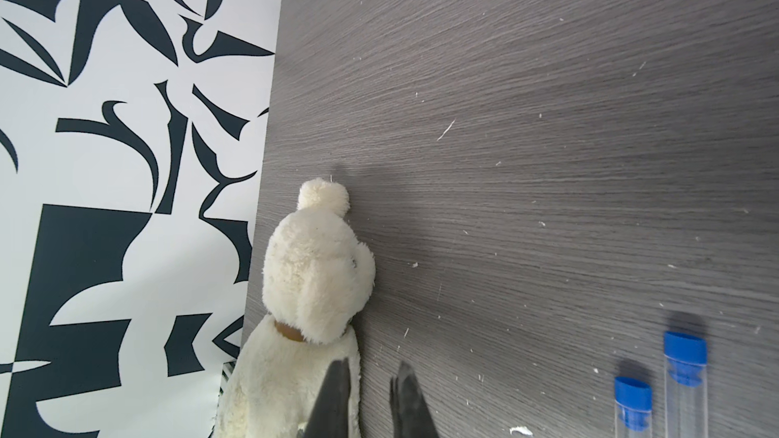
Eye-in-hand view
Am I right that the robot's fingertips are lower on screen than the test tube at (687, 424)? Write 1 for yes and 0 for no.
0.
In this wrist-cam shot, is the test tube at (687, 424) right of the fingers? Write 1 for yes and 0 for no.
1
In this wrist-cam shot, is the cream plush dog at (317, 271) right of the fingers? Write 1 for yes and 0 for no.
0
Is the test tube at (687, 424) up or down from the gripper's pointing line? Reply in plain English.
For pointing at the test tube at (687, 424), the required vertical shift in the tool frame is down.
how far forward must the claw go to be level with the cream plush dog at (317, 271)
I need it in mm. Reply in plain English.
For the fingertips to be even with the cream plush dog at (317, 271), the arm must advance 159 millimeters.
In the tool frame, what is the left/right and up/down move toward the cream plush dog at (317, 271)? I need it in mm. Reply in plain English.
The alignment correction needed for the cream plush dog at (317, 271) in the gripper's own frame is 56 millimeters to the left and 98 millimeters down.
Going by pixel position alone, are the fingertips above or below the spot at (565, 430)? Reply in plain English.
The fingertips appear above the spot at (565, 430) in the image.
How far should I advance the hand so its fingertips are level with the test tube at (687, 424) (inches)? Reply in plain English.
Along the gripper's pointing direction, the test tube at (687, 424) lies ahead of the fingertips by 1.5 inches.
